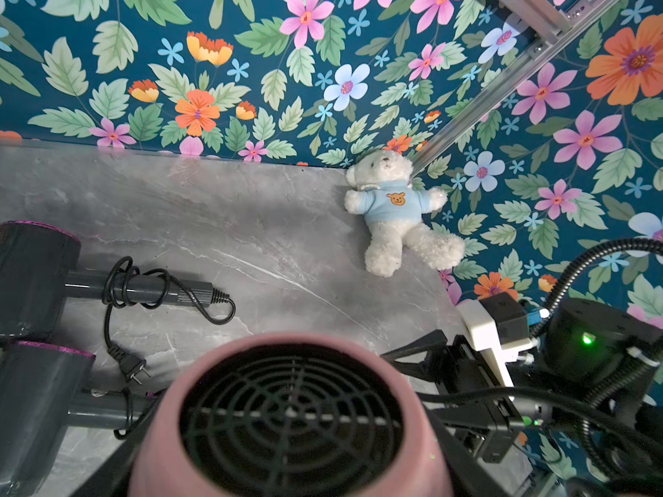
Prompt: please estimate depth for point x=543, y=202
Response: Somewhere near 64.3 centimeters.

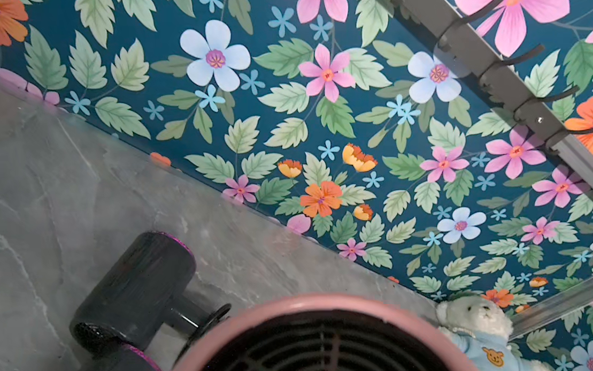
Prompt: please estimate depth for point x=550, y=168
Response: Somewhere near 55.1 centimeters.

